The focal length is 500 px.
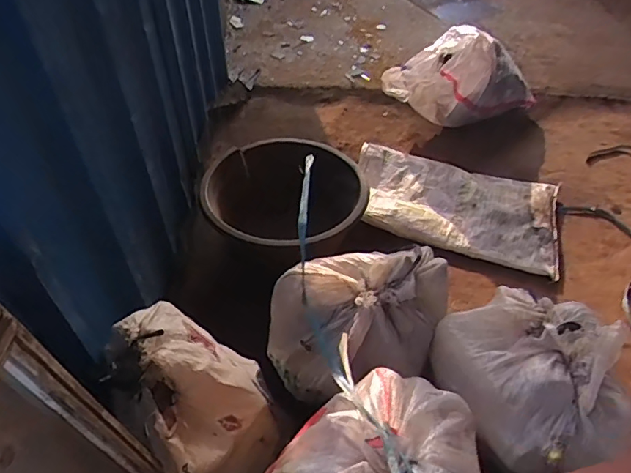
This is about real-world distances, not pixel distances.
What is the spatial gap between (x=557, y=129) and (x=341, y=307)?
1479mm

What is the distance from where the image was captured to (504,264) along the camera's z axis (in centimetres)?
155.5

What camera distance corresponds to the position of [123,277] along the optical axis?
3.373ft

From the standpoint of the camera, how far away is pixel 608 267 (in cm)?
155.2

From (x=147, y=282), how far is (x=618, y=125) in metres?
1.84

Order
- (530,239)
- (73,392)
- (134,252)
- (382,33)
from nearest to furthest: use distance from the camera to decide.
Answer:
1. (73,392)
2. (134,252)
3. (530,239)
4. (382,33)

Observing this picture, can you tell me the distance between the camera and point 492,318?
0.85 meters

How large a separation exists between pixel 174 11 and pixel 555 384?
1353 mm

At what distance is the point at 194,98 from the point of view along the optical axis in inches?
65.74

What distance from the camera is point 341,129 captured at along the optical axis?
198.2cm

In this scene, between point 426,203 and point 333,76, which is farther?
point 333,76

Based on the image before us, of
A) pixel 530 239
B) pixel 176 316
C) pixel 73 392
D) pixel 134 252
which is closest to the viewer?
pixel 73 392

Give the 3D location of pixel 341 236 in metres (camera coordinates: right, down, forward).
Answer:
(0.073, -0.001, 1.421)

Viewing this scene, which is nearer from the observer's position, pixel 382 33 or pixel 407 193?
pixel 407 193

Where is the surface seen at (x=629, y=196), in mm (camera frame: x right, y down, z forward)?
(1104, -140, 1751)

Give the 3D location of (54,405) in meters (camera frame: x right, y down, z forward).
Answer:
(-0.291, 0.189, 0.556)

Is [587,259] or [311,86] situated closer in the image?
[587,259]

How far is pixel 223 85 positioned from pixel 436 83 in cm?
86.9

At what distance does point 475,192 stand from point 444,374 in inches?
38.11

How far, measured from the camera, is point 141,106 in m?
1.15

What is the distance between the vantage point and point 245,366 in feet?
3.40

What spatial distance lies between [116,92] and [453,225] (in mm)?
1071

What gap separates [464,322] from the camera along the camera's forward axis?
34.04 inches
